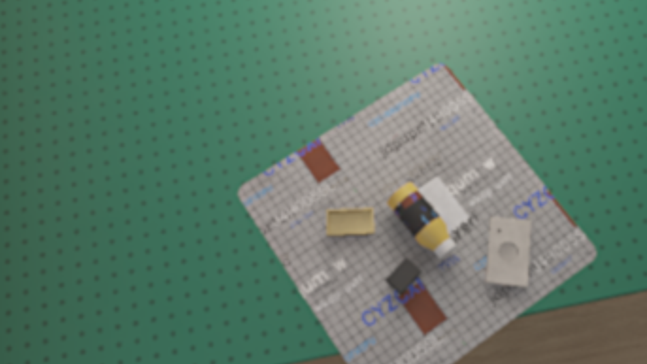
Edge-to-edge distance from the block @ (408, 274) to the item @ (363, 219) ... 5.9 cm
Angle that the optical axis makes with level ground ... 70°
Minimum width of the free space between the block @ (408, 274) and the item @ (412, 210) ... 2.6 cm
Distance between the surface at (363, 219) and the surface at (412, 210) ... 8.3 cm
